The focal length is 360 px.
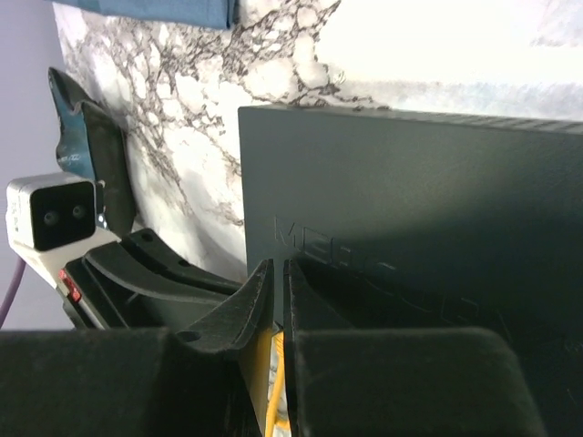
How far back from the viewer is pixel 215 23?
0.175 metres

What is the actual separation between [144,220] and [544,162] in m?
0.377

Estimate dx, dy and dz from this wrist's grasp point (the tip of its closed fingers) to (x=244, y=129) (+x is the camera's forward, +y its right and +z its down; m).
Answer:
(0.000, -0.015, -0.058)

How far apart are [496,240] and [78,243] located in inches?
9.64

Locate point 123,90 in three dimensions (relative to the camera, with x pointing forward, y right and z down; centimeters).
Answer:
(33.5, -16.1, -12.3)

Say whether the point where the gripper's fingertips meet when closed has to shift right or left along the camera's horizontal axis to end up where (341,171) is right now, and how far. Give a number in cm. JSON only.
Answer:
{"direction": "right", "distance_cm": 2.1}

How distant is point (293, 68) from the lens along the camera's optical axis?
0.520ft

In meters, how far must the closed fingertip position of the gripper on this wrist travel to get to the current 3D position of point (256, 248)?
0.023

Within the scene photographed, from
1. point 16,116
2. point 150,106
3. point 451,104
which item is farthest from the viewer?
point 16,116

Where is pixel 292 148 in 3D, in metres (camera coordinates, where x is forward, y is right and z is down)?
(0.130, 0.000, -0.026)

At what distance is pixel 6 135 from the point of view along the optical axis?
0.509m

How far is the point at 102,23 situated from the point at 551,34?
0.374 metres

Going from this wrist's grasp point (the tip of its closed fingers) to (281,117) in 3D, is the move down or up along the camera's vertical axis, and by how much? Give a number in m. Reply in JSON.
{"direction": "up", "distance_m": 0.057}

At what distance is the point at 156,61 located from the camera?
26.4cm

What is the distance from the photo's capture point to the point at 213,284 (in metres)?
0.212

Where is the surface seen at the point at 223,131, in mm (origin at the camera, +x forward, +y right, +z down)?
(216, -43, -54)

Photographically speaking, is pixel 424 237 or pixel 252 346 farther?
pixel 424 237

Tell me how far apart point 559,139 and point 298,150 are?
0.255ft

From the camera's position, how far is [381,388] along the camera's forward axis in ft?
0.100

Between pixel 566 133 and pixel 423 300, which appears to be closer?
pixel 566 133

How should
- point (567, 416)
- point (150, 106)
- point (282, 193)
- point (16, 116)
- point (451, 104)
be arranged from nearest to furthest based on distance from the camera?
point (567, 416) → point (451, 104) → point (282, 193) → point (150, 106) → point (16, 116)

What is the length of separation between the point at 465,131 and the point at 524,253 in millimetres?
31

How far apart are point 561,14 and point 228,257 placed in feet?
0.700

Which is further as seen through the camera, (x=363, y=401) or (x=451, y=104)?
(x=451, y=104)

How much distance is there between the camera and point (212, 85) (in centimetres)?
21.2

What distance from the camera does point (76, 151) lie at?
436 mm

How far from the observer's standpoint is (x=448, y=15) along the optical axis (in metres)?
0.105
